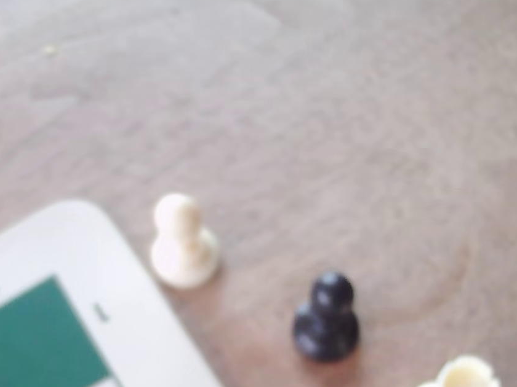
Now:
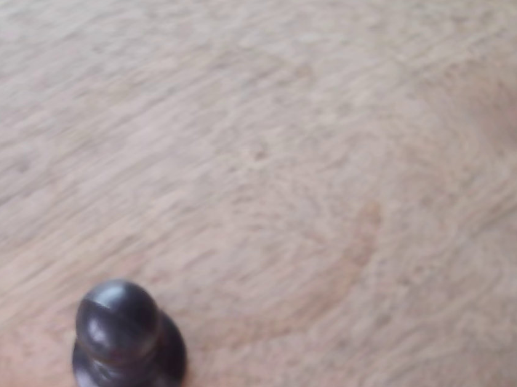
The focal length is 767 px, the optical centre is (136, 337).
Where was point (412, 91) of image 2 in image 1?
[487, 177]
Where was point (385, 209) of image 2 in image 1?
[472, 249]
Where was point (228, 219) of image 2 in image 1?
[380, 252]
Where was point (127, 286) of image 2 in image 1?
[338, 274]
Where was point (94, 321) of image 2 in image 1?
[321, 292]
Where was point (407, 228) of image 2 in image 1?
[485, 260]
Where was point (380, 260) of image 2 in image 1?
[469, 278]
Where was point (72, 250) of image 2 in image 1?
[288, 267]
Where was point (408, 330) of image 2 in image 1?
[487, 319]
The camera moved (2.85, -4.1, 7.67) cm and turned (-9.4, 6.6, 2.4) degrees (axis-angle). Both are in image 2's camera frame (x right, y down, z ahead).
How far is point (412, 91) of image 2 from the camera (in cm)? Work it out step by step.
Same point in image 1: (487, 177)
Lens distortion: too large to triangulate
Depth ≈ 13.9 cm
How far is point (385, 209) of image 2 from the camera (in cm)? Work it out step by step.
Same point in image 1: (472, 249)
Lens distortion: too large to triangulate
Depth ≈ 13.3 cm
